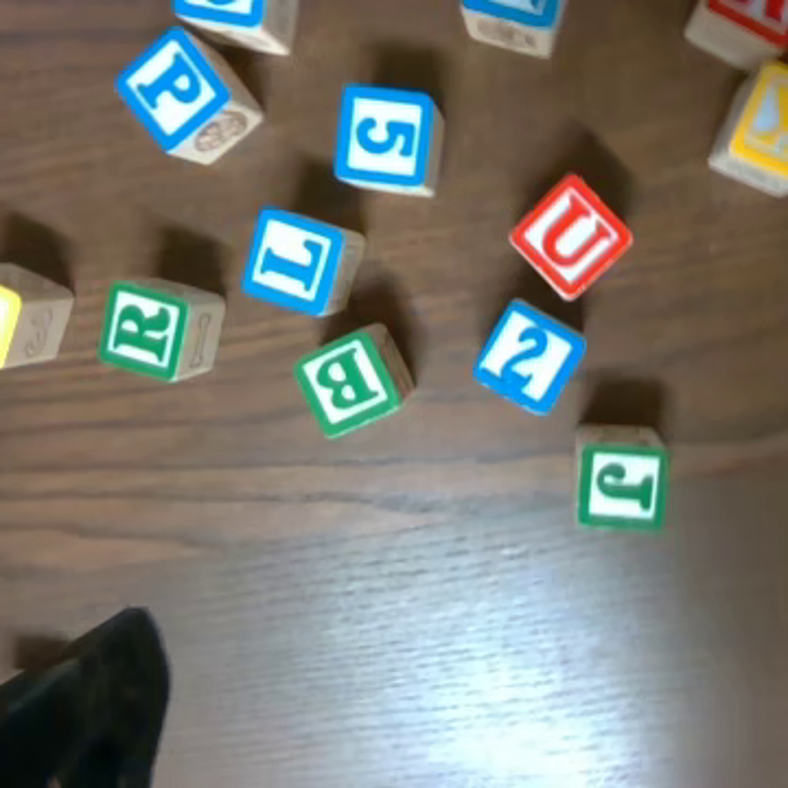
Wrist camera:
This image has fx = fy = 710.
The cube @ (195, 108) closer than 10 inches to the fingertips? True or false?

True.

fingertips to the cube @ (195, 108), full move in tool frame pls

Left 3.9 inches, up 2.3 inches, forward 7.1 inches.

